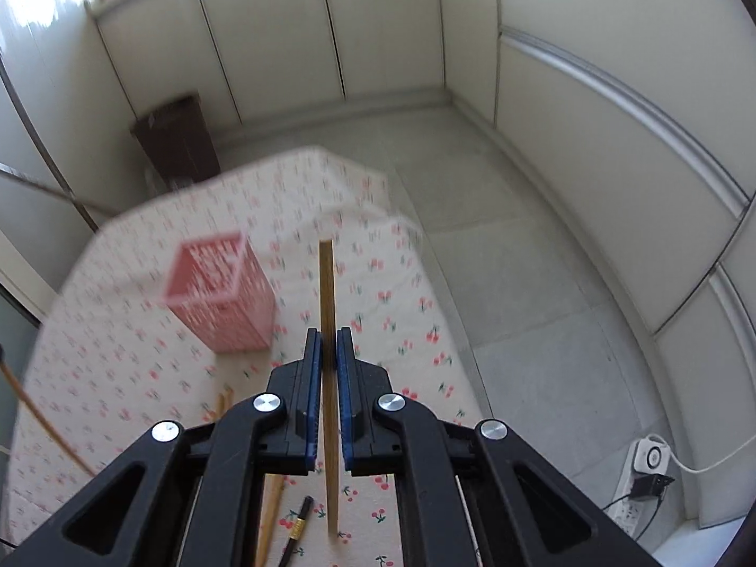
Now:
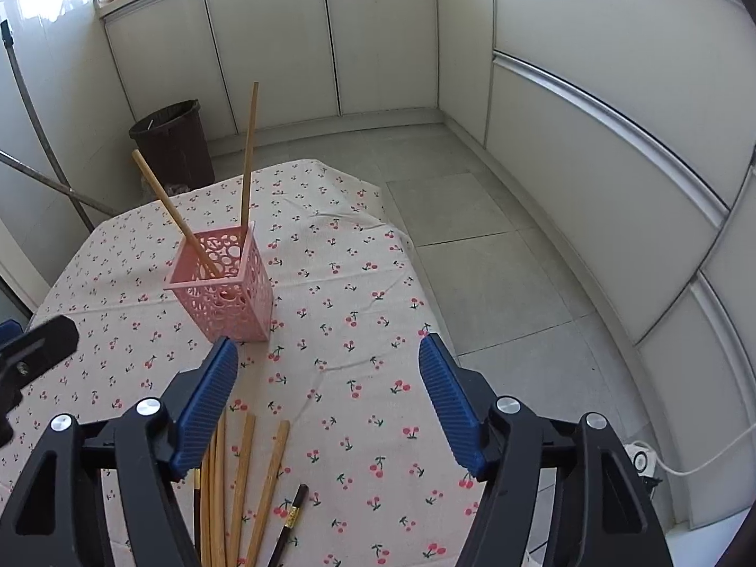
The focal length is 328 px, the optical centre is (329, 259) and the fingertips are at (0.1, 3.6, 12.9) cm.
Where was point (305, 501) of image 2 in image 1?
[310, 513]
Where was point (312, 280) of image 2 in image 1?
[315, 281]
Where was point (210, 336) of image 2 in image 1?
[211, 346]
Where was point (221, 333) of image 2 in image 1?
[222, 342]
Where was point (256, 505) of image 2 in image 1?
[262, 516]
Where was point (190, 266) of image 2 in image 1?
[187, 277]
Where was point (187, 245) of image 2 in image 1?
[183, 255]
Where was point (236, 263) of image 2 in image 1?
[231, 274]
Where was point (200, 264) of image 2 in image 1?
[197, 273]
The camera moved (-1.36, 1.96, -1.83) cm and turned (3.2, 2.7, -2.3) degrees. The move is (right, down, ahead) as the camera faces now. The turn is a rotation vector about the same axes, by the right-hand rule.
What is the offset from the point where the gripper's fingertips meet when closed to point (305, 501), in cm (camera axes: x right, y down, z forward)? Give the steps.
In image 1: (310, 513)
Lens distortion: too large to triangulate
Estimated depth ~ 21.1 cm
Right of the camera ~ -1.9 cm
Down from the camera ~ 19.6 cm
From the fingertips = (right, down, depth) - fingertips = (-1.9, 19.6, 21.1) - (0.1, 3.6, 12.9) = (-2.0, 16.0, 8.2) cm
If I closed now, would that point be between the fingertips? no
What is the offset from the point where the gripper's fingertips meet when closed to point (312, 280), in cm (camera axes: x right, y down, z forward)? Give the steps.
In image 1: (315, 281)
Lens distortion: small
Without the rotation = (315, 281) rotated by (-3.2, -2.7, 2.3) degrees = (298, 299)
Parallax in y = 299 - 280 = 19 px
Pixels from centre = 299 - 259 = 40 px
Depth = (focal length * move down - pixels from centre * move ahead) / parallax = (328 * 1.96 - 40 * (-1.83)) / 19 = (642.88 - (-73.2)) / 19 = 716.08 / 19 = 37.7 cm
Right of the camera = (x - centre x) * depth / focal length = (312 - 329) * 37.7 / 328 = -2.0 cm
Down from the camera = (y - centre y) * depth / focal length = (280 - 259) * 37.7 / 328 = 2.4 cm
From the fingertips = (right, down, depth) - fingertips = (-2.0, 2.4, 37.7) - (0.1, 3.6, 12.9) = (-2.1, -1.2, 24.8) cm
If I closed now, would that point be between the fingertips? no
